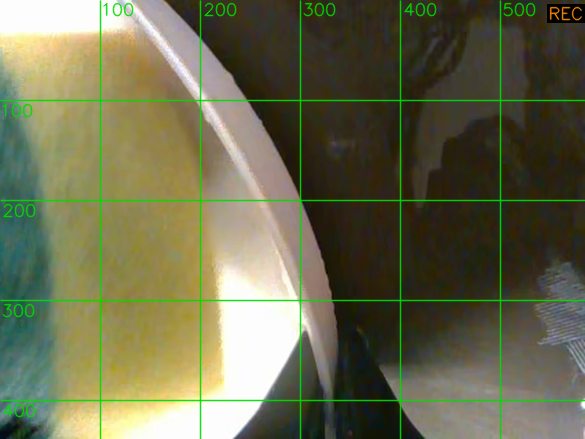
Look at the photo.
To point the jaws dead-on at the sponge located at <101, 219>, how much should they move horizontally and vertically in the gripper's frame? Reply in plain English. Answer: Move the gripper 65 mm left and 11 mm up.
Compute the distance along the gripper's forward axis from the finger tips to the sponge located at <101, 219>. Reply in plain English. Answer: The sponge located at <101, 219> is 39 mm ahead.
